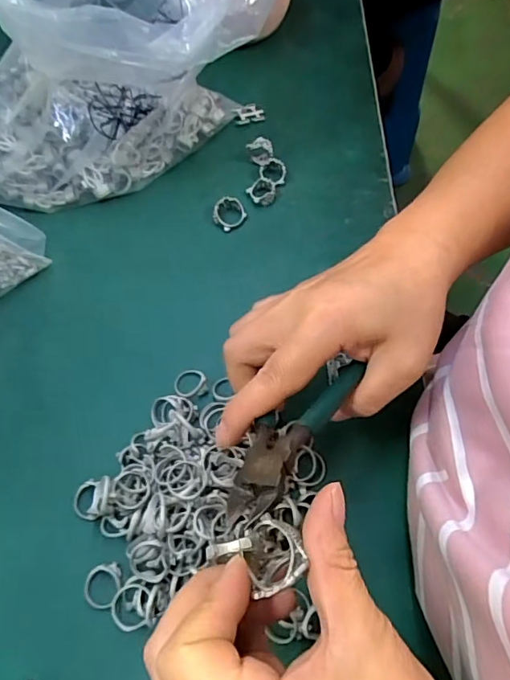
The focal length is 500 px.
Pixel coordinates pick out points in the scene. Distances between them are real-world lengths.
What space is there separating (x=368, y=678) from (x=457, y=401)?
14.3 cm

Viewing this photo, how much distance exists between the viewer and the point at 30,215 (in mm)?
413

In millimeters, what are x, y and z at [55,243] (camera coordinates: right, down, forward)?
(-160, -78, 397)

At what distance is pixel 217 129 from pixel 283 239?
13.5 cm

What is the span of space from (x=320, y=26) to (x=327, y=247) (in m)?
0.279

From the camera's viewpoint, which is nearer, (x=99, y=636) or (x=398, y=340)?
(x=398, y=340)

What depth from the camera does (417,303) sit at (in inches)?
9.64

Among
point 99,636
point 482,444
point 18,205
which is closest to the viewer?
point 482,444

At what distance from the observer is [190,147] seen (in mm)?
443

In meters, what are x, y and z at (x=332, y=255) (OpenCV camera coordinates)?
(0.064, -0.070, 0.412)

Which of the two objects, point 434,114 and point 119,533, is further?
point 434,114

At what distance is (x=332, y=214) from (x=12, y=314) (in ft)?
0.874

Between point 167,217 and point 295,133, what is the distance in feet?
0.486

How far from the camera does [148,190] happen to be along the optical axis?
1.400ft

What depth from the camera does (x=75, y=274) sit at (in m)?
0.389

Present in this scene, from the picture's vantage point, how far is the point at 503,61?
147.8 cm

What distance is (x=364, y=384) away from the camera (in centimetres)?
25.3

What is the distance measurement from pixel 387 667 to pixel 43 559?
0.216 metres

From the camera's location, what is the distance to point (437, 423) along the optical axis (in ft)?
0.908

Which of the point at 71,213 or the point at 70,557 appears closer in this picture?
the point at 70,557

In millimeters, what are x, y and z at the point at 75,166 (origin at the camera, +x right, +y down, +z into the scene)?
(-151, -146, 414)

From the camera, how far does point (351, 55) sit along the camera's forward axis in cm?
50.1

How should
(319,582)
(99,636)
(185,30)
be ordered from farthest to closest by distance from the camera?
(185,30), (99,636), (319,582)
